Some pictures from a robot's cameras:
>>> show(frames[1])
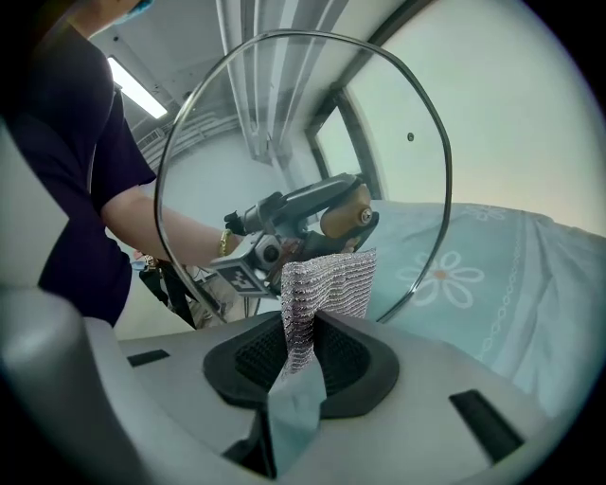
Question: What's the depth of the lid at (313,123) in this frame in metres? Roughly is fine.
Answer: 1.5 m.

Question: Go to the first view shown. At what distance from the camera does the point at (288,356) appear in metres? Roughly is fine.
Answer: 0.1 m.

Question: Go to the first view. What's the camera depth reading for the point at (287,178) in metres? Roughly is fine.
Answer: 2.6 m.

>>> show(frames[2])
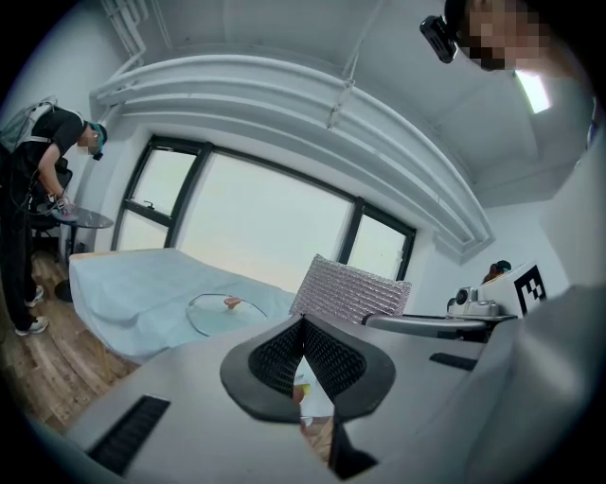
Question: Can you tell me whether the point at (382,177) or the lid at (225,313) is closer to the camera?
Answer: The lid at (225,313).

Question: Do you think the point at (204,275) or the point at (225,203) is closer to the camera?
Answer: The point at (204,275).

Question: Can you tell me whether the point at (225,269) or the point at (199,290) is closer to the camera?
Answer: The point at (199,290).

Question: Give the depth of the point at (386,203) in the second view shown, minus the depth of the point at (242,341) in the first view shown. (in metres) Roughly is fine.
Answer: 1.2 m.

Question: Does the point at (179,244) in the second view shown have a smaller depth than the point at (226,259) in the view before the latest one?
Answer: No.

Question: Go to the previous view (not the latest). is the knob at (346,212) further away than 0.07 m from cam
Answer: Yes.

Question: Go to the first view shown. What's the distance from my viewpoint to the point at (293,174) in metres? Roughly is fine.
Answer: 2.4 m.

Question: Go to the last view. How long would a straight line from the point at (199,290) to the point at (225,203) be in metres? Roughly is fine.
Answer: 1.0 m.

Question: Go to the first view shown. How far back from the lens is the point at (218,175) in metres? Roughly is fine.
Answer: 2.5 m.

